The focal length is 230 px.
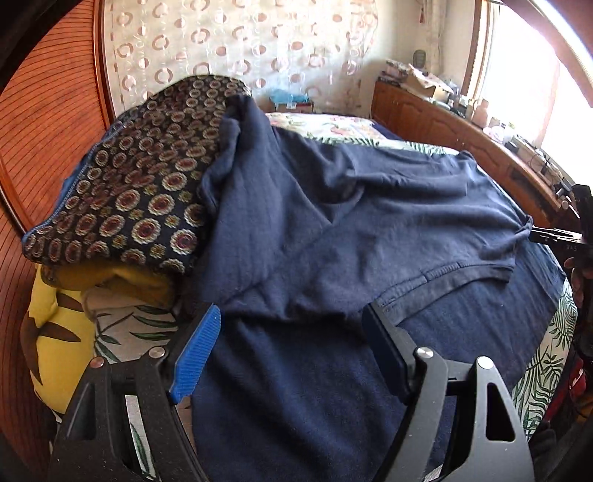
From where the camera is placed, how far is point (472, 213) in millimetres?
222

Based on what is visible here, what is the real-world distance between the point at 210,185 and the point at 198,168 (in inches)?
0.83

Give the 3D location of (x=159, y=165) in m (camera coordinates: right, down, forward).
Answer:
(-0.095, -0.060, 0.137)

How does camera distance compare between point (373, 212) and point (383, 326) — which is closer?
point (383, 326)

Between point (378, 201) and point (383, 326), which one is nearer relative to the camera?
point (383, 326)

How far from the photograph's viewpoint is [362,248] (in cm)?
17.6

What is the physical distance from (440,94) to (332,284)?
6.238 ft

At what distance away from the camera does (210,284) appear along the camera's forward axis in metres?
0.119

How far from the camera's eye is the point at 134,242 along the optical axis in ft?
0.331

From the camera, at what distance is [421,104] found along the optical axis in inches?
49.62

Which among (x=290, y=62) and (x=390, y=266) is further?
(x=290, y=62)

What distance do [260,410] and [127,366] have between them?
0.245 ft

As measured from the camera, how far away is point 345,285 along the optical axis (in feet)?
0.497

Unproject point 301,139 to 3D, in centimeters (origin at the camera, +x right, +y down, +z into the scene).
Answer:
(1.1, -12.2, 23.2)

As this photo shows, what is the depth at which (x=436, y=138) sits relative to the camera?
4.084 ft

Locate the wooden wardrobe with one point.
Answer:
(44, 122)

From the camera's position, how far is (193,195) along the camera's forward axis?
0.424 feet

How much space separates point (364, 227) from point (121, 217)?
0.184 metres
